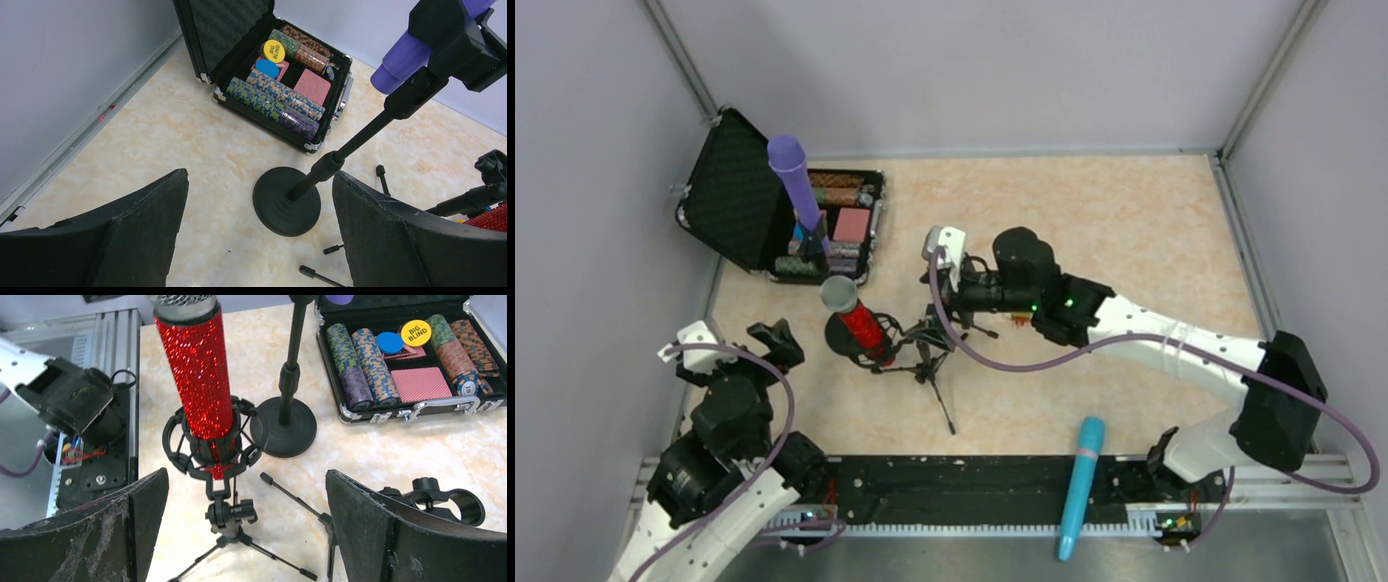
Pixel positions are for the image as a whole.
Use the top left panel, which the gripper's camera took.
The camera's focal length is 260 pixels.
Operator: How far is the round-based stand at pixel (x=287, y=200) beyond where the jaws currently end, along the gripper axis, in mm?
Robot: 105 mm
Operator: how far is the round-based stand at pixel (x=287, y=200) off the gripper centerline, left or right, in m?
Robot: 0.044 m right
